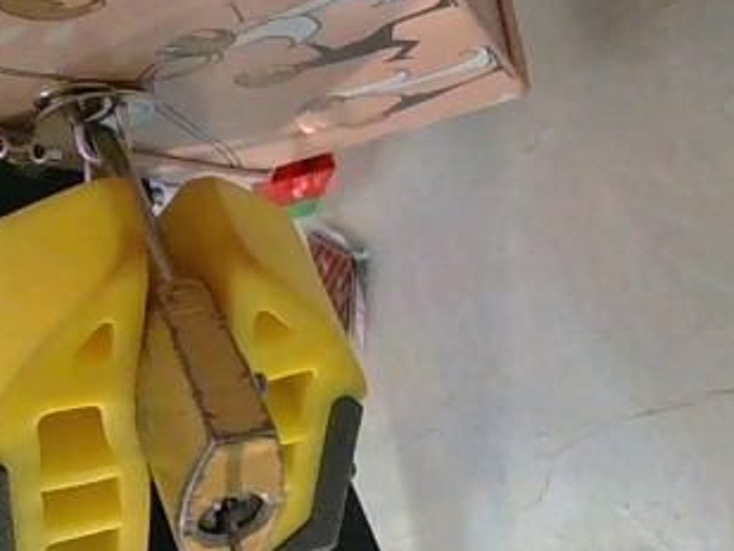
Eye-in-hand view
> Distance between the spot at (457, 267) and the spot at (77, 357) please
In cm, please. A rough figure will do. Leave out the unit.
24
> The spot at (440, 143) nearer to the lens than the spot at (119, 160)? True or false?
False
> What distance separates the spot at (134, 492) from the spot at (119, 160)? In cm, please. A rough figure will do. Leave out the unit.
5
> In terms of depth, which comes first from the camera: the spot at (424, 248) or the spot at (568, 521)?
spot at (568, 521)
